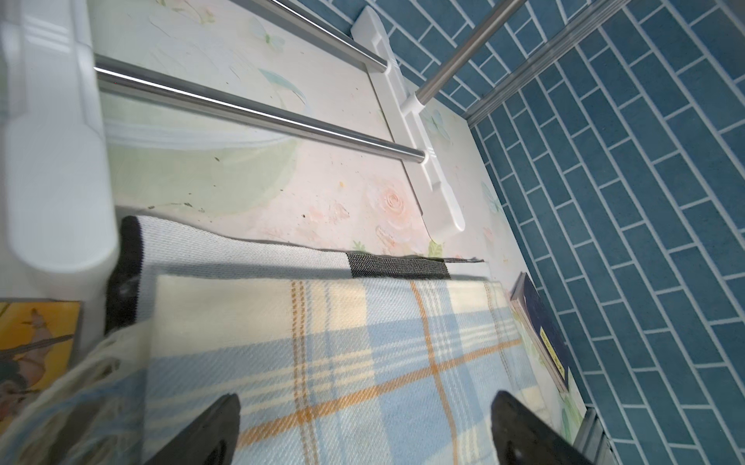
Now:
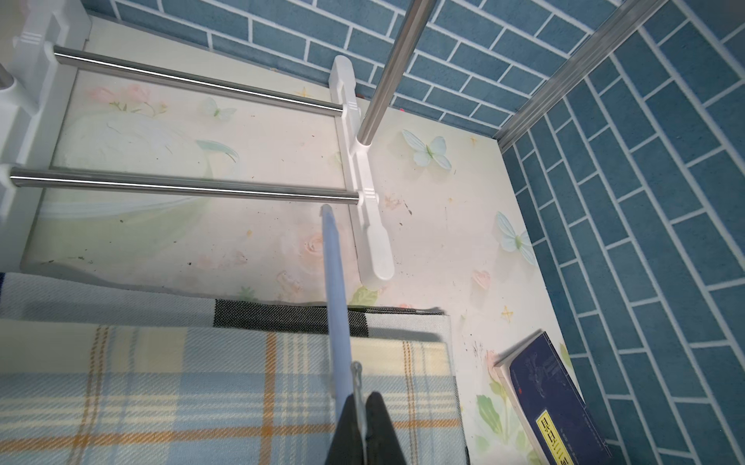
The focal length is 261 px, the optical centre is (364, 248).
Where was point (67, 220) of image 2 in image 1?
[148, 149]
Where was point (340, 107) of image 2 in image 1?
[384, 62]
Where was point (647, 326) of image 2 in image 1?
[584, 260]
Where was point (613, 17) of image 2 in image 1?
[560, 34]
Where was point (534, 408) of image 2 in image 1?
[536, 326]
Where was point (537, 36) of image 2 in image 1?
[516, 34]
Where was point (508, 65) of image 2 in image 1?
[490, 54]
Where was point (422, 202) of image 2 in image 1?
[443, 167]
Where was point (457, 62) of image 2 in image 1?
[458, 42]
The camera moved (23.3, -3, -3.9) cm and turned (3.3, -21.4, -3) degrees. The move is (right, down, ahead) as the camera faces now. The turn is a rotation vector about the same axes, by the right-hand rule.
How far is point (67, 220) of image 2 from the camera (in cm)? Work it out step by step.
In image 1: (148, 149)
Lens distortion: small
Corrected for the turn = (148, 149) rotated by (-3.3, 21.4, 3) degrees = (284, 176)
Disparity in x = 284 - 67 = 217 px
Pixels from centre = 284 - 364 = -80 px
Depth = (focal length * move right - pixels from centre * move ahead) / disparity = (261 * 23.3 - (-80) * (-3.9)) / 217 = (6081.3 - 312) / 217 = 5769.3 / 217 = 26.6 cm
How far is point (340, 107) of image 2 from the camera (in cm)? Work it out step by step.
In image 1: (384, 62)
Lens distortion: small, but non-square pixels can throw off triangulation
Estimated depth ~ 41.7 cm
